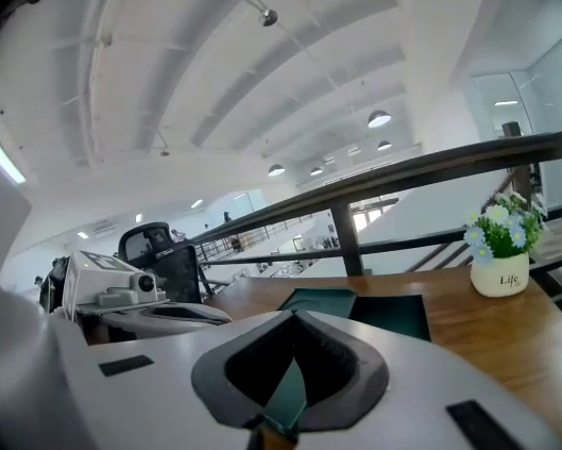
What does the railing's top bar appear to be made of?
The top bar of the railing appears to be made of dark wood.
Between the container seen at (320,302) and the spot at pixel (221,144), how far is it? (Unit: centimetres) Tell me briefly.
Around 509 centimetres.
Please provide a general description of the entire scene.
The photo shows the upper part of a bright indoor space with a white ceiling and several hanging lamps, seen from behind a grey and black gripper. Beyond the gripper are a dark green open box, a pot of artificial-looking flowers and a dark railing. White equipment and a black mesh-backed chair appear on the left.
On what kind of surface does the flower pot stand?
The flower pot stands on a brown surface with a wood-grain finish.
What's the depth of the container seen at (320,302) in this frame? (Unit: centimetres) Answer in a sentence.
It's about 28 centimetres away.
